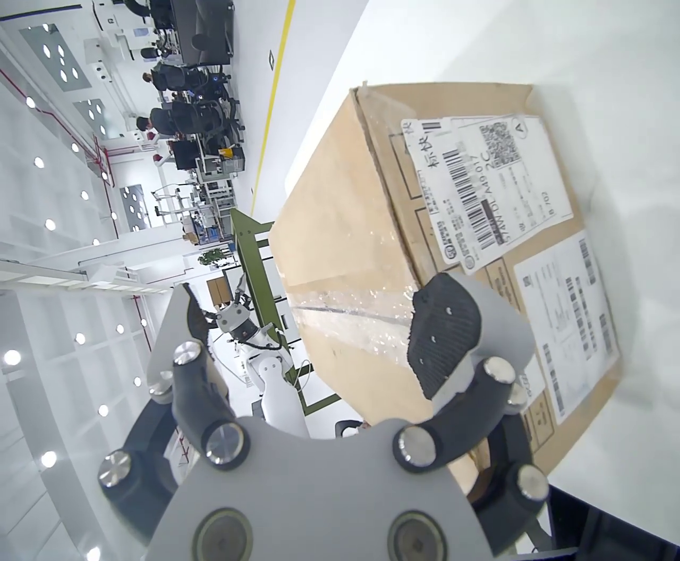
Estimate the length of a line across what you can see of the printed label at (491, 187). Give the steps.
Actual span ≈ 7.8 cm
Endpoints: (470, 117), (511, 248)
Span in the image = √((511 - 470)² + (248 - 117)²) = 137 px
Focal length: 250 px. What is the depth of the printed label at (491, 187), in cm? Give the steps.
Depth = focal length · actual span / span in the image = 250 · 7.8 / 137 = 14.2 cm
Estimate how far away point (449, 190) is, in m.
0.126
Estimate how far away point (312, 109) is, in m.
1.902
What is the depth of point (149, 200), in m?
5.864
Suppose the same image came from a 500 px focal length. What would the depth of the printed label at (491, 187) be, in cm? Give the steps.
Depth = focal length · actual span / span in the image = 500 · 7.8 / 137 = 28.5 cm
